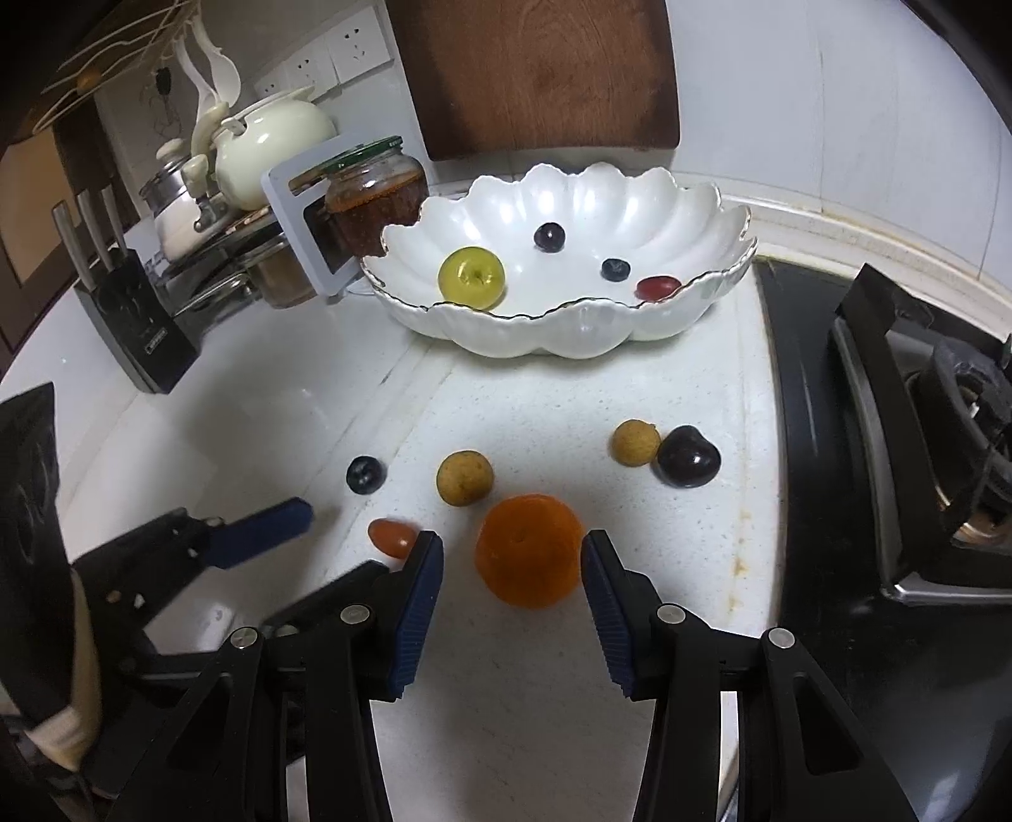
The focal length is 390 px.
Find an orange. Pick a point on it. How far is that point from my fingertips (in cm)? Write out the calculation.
Where the fingertips would meet: pixel (514, 543), depth: about 12.9 cm
Orange: pixel (529, 540), depth: about 13.9 cm
Ahead = object depth - fingertip depth = 13.9 - 12.9 = 1.0 cm
Right of the fingertips: about 0.5 cm
Down from the fingertips: about 0.2 cm
Total distance = sqrt(ahead^2 + right^2 + down^2) = sqrt(1.0^2 + 0.5^2 + 0.2^2) = 1.1 cm
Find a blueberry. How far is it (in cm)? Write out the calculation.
Location: (367, 472)
Edge pixels: (365, 455), (365, 494)
Apparent size = 494 - 455 = 39 px
Real size: about 2.1 cm
Distance from the camera = focal length * real size / apparent size = 390 * 2.1 / 39 = 21.0 cm
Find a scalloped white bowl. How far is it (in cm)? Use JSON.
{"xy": [560, 320], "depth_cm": 16.7}
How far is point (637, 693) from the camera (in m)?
0.063
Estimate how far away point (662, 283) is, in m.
0.239
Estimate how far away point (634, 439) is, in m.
0.174
